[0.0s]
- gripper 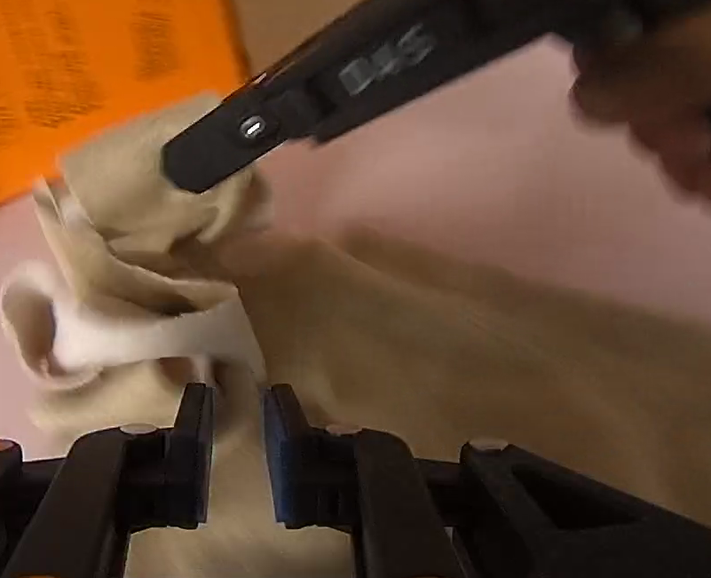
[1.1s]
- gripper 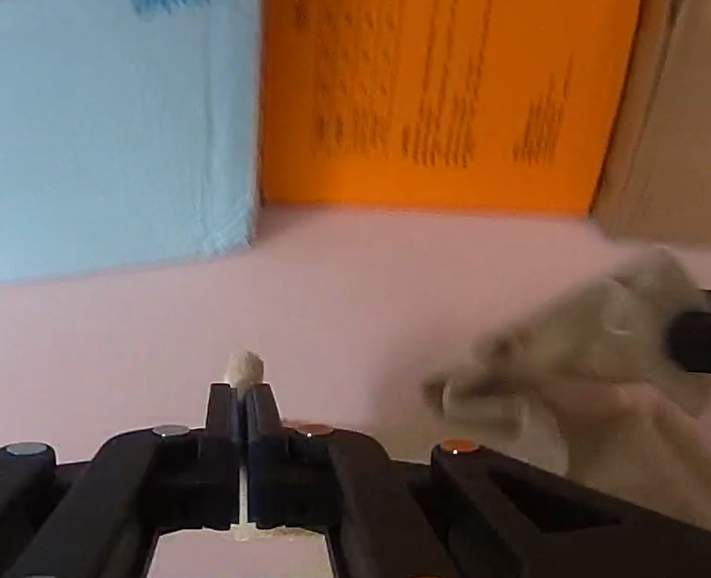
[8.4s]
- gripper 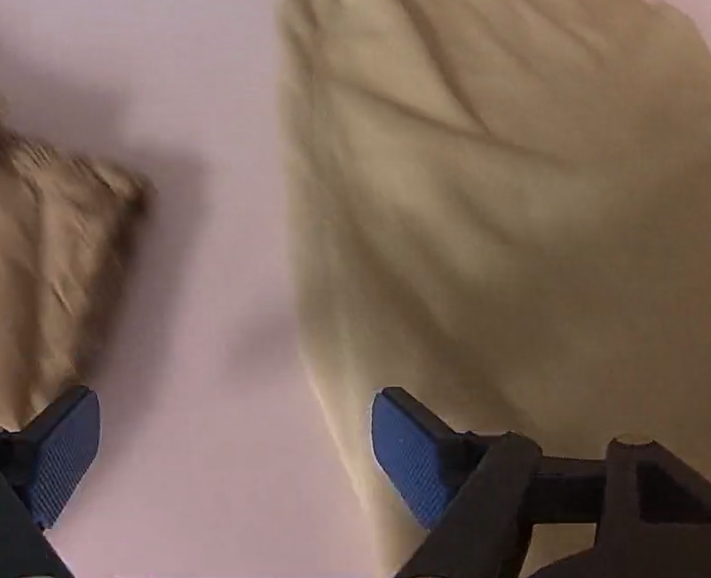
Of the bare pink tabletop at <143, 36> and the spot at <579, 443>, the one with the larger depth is the bare pink tabletop at <143, 36>.
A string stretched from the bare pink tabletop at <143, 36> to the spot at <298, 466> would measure 25 centimetres.
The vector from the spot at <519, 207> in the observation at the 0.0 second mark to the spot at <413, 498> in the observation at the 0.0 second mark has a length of 20 centimetres.
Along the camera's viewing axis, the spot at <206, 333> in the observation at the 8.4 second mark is 24 centimetres out.
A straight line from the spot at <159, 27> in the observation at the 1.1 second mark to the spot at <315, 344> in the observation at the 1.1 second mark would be 13 centimetres long.
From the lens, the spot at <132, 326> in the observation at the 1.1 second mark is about 25 centimetres away.
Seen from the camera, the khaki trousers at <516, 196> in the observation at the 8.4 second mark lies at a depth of 30 centimetres.
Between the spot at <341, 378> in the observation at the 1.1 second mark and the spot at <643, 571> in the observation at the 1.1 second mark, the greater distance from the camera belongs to the spot at <341, 378> in the observation at the 1.1 second mark.
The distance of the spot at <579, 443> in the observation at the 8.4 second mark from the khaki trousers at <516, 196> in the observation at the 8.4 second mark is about 12 centimetres.
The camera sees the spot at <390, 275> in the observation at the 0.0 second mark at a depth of 24 centimetres.
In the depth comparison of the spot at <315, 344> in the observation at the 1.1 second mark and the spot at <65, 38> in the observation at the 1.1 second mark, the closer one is the spot at <65, 38> in the observation at the 1.1 second mark.
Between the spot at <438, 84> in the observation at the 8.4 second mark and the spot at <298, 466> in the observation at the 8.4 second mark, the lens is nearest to the spot at <298, 466> in the observation at the 8.4 second mark.
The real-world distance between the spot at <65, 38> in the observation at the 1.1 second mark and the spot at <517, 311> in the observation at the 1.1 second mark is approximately 21 centimetres.
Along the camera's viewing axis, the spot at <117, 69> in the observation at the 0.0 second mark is 28 centimetres out.
